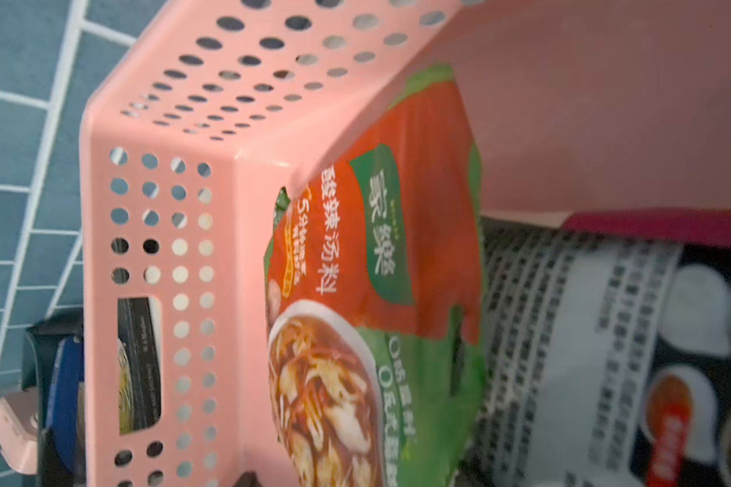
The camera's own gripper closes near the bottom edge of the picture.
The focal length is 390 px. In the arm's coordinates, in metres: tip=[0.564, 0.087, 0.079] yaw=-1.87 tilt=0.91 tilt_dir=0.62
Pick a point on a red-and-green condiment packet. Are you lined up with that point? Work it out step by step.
Red-and-green condiment packet: at (366, 323)
Going straight down, the gripper lands at: (379, 471)
Offset right in the image ≈ -0.008 m
Offset up in the image ≈ 0.034 m
Image right, in the arm's axes = (cos(yaw), sin(yaw)) = (cos(-1.87), sin(-1.87)) = (-0.295, -0.956)
Image up, in the arm's axes = (-sin(yaw), cos(yaw)) = (0.956, -0.295)
Move = offset right * image right + offset up * image up = -0.008 * (-0.295, -0.956) + 0.034 * (0.956, -0.295) = (0.035, -0.002) m
Goal = tip + move = (0.564, 0.087) + (0.035, -0.002) = (0.599, 0.085) m
Length of the move = sqrt(0.035^2 + (-0.002)^2) = 0.035 m
Lined up (within 0.02 m)? 0.035 >= 0.02, so no
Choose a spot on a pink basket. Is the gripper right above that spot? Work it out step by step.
Pink basket: at (161, 156)
Going straight down, the gripper lands at: (379, 471)
Offset right in the image ≈ -0.167 m
Offset up in the image ≈ 0.112 m
Image right, in the arm's axes = (cos(yaw), sin(yaw)) = (cos(-1.87), sin(-1.87)) = (-0.295, -0.956)
Image up, in the arm's axes = (-sin(yaw), cos(yaw)) = (0.956, -0.295)
Move = offset right * image right + offset up * image up = -0.167 * (-0.295, -0.956) + 0.112 * (0.956, -0.295) = (0.156, 0.127) m
Goal = tip + move = (0.564, 0.087) + (0.156, 0.127) = (0.720, 0.214) m
Length of the move = sqrt(0.156^2 + 0.127^2) = 0.201 m
Lined up (within 0.02 m)? 0.201 >= 0.02, so no
